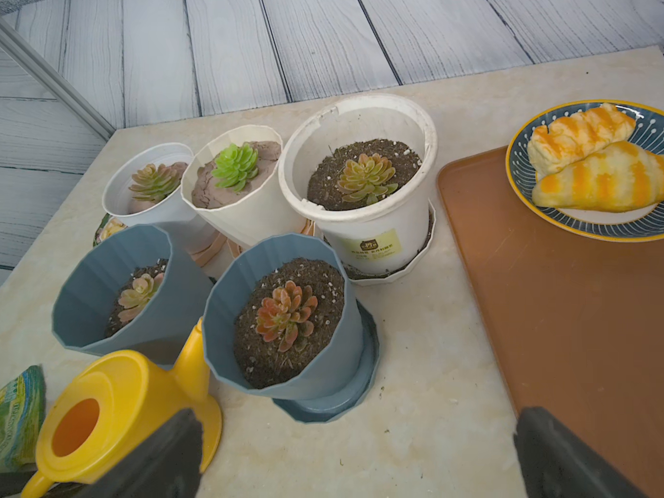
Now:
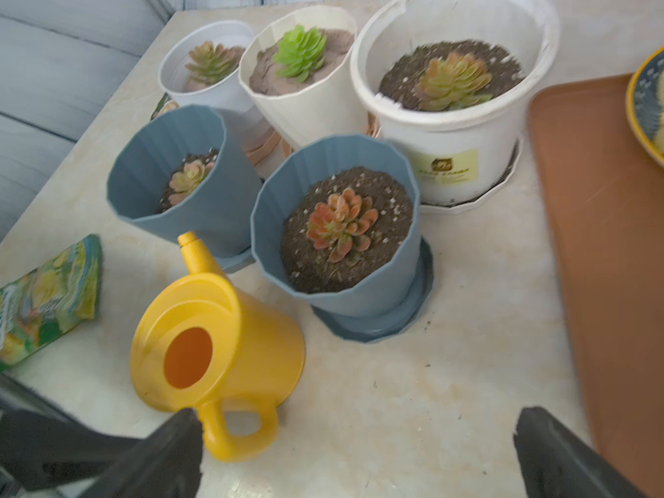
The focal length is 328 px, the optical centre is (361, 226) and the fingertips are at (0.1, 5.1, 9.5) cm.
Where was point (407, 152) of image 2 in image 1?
[337, 240]
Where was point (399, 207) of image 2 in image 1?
[336, 289]
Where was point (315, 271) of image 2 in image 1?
[267, 363]
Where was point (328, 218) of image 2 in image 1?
[274, 311]
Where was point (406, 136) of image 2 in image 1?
[334, 228]
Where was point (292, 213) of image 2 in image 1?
[241, 310]
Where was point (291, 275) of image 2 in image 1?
[246, 371]
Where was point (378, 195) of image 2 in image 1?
[316, 282]
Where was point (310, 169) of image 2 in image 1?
[254, 268]
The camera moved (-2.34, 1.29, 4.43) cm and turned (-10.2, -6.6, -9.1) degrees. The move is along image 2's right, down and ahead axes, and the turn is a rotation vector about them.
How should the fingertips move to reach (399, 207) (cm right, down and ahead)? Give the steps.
Same point in image 1: (336, 289)
Lens distortion: small
Corrected for the turn = (336, 289) rotated by (10.2, 6.6, 9.1) degrees = (369, 228)
Parallax in x = 369 - 399 = -30 px
Pixels from centre = 369 - 361 = 8 px
Depth = (focal length × move right - pixels from centre × move ahead) / parallax = (328 × (-2.34) - 8 × 4.43) / (-30) = (-767.52 - 35.44) / (-30) = -802.96 / (-30) = 26.8 cm
Right of the camera = (x - centre x) × depth / focal length = (399 - 361) × 26.8 / 328 = 3.1 cm
Down from the camera = (y - centre y) × depth / focal length = (207 - 226) × 26.8 / 328 = -1.6 cm
From the fingertips = (right, down, depth) - fingertips = (3.1, -1.6, 26.8) - (0.1, 5.1, 9.5) = (3.0, -6.7, 17.3) cm
Between the fingers? no
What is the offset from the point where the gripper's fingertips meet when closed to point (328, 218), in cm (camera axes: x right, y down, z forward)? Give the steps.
Same point in image 1: (274, 311)
Lens distortion: small, but non-square pixels can throw off triangulation
Depth ≈ 26.5 cm
Right of the camera = (x - centre x) × depth / focal length = (328 - 361) × 26.5 / 328 = -2.7 cm
Down from the camera = (y - centre y) × depth / focal length = (218 - 226) × 26.5 / 328 = -0.6 cm
From the fingertips = (right, down, depth) - fingertips = (-2.7, -0.6, 26.5) - (0.1, 5.1, 9.5) = (-2.8, -5.7, 17.0) cm
Between the fingers? no
